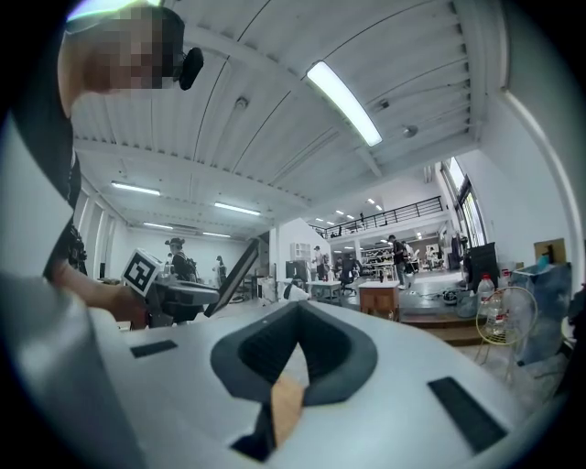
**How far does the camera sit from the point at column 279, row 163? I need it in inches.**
About 91.4 inches.

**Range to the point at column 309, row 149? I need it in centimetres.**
About 203.2 centimetres.

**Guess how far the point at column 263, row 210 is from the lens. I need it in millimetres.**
About 4249 millimetres.

